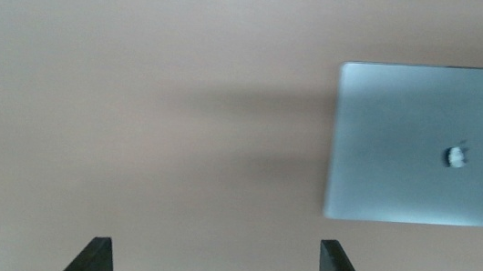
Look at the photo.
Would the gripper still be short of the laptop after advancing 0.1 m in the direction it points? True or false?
true
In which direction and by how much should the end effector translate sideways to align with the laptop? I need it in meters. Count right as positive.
0.250
